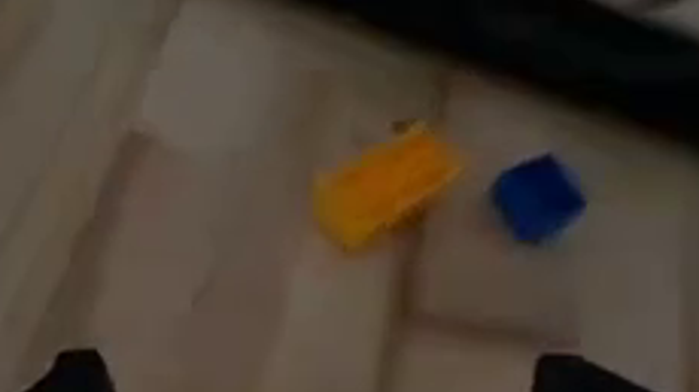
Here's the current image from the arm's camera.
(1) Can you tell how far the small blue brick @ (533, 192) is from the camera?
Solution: 0.464 m
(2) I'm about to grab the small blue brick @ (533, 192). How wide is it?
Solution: 0.039 m
